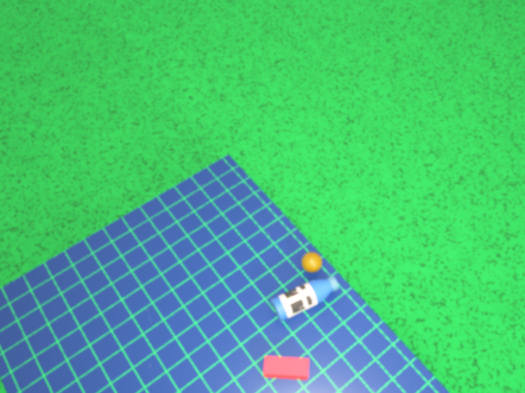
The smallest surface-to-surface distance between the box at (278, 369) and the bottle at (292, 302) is 0.070 metres.
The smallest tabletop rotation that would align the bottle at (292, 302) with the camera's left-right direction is 24 degrees.
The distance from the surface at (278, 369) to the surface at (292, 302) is 0.126 metres.
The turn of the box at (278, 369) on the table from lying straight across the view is 6 degrees.
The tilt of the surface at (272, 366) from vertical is 90 degrees.
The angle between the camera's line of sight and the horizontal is 55 degrees.
